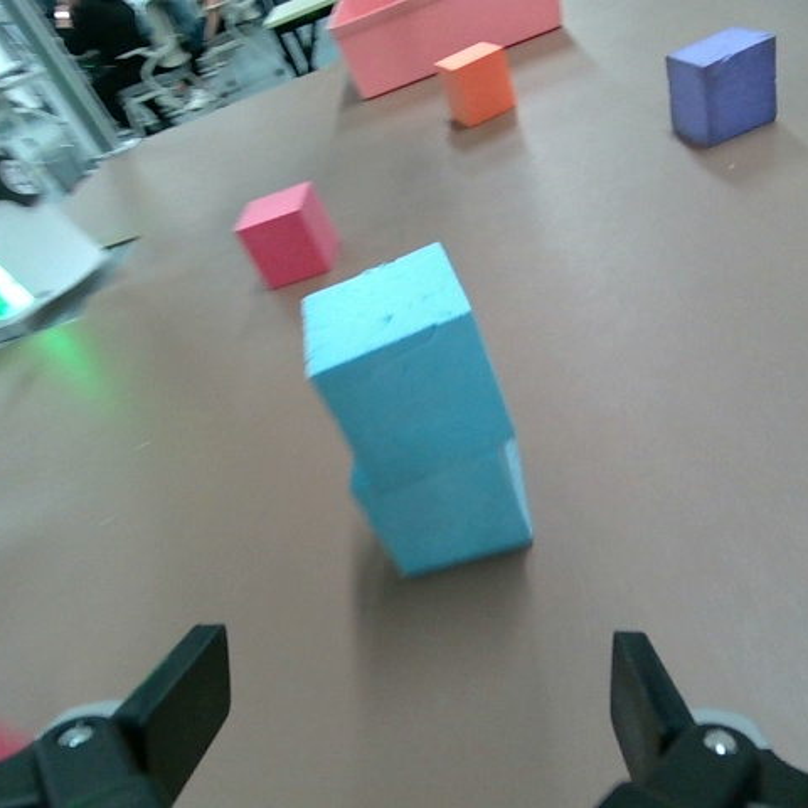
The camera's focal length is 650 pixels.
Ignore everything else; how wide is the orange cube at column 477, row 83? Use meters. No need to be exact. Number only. 0.07
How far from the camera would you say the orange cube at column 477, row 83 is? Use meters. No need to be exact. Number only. 0.68
